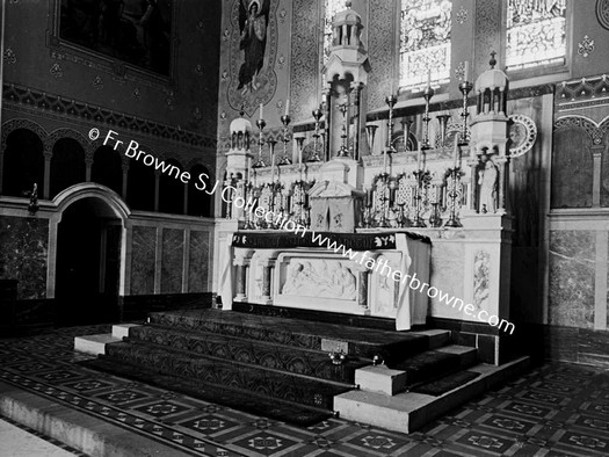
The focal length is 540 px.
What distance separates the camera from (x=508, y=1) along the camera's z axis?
28.8 feet

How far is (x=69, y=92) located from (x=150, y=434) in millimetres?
8027

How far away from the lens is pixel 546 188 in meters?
8.09

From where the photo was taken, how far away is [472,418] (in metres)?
4.77

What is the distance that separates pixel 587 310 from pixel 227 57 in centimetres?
943

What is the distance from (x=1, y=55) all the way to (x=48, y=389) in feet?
21.3

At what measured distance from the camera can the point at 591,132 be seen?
25.7 ft

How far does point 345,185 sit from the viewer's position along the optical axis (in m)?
7.72

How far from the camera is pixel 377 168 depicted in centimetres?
801

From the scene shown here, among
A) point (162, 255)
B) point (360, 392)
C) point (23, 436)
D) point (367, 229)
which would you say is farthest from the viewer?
point (162, 255)

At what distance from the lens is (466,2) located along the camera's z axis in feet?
30.0

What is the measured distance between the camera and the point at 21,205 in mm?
9226

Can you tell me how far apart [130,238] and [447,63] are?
22.6 ft

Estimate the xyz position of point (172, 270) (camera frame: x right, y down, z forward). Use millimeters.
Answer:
(-2866, 917, 11717)

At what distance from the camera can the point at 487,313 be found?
6.44 metres

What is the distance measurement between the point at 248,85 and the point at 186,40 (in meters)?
1.73

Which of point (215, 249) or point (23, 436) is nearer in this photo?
point (23, 436)

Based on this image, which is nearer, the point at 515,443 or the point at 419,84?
the point at 515,443

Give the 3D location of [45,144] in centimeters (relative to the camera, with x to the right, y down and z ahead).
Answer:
(-467, -152, 975)

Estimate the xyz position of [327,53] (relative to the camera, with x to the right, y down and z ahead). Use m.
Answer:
(0.47, -3.57, 11.06)

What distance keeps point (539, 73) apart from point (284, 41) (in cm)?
559

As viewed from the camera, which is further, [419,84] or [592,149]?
[419,84]

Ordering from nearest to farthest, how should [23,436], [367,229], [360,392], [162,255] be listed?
[23,436], [360,392], [367,229], [162,255]
